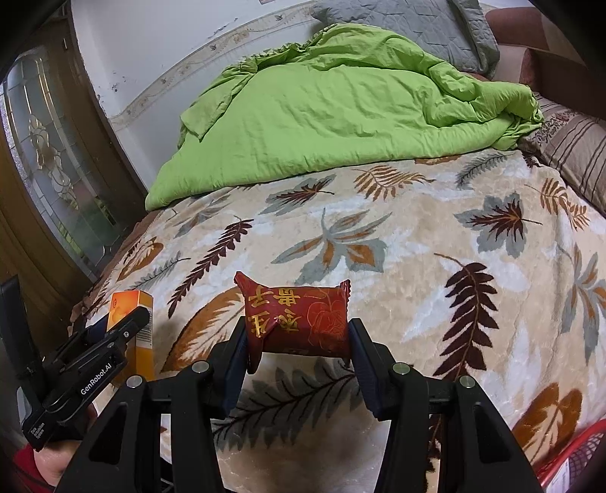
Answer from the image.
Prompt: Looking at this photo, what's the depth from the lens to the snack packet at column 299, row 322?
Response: roughly 10.8 cm

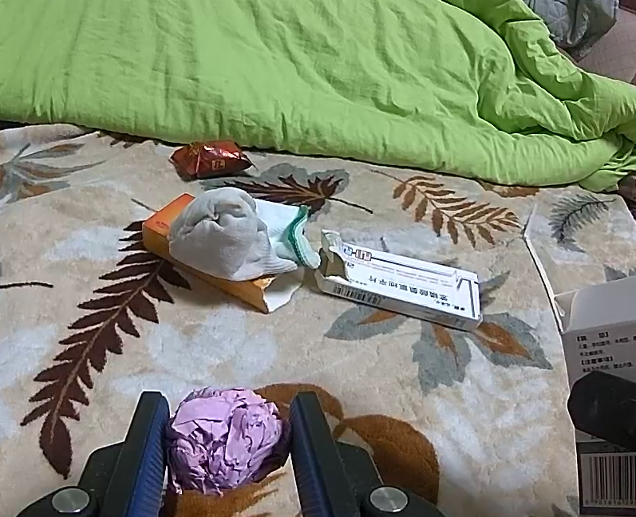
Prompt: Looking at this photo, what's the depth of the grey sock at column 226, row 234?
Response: roughly 25.2 cm

